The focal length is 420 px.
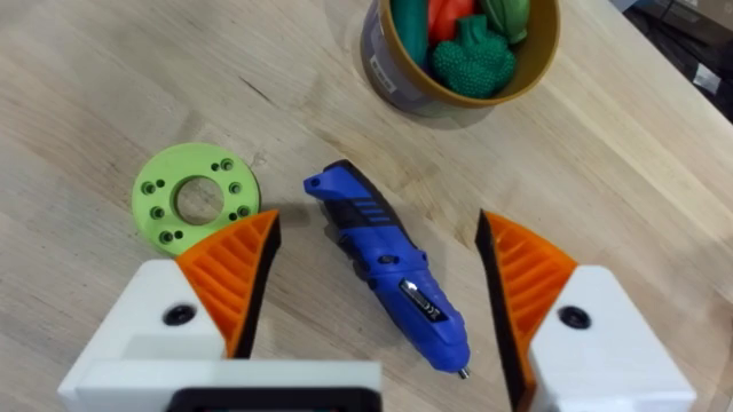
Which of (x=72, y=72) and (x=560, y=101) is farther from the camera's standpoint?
(x=560, y=101)

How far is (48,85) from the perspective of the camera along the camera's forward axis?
30.1 cm

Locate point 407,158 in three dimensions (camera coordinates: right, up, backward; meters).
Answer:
(0.031, 0.037, -0.369)

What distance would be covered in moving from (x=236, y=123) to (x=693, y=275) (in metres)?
0.487

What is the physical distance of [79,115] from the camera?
0.306 metres

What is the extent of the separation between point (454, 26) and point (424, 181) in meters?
0.128

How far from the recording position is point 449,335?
0.322 m

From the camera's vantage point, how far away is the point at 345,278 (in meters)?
0.350

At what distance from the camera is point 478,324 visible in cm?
37.9

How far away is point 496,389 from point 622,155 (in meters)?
0.267

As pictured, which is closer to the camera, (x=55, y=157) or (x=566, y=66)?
(x=55, y=157)

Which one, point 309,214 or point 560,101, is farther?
point 560,101

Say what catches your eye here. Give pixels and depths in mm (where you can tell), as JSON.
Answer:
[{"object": "bucket", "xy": [458, 86]}, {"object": "screwdriver", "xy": [391, 269], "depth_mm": 312}, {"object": "disc", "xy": [196, 197], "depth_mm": 323}]

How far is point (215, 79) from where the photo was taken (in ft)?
1.087

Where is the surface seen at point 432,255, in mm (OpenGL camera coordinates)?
(54, -49, -370)

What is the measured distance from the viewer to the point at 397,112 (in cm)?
36.9

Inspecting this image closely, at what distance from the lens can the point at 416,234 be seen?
367 millimetres

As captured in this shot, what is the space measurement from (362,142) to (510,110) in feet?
0.491
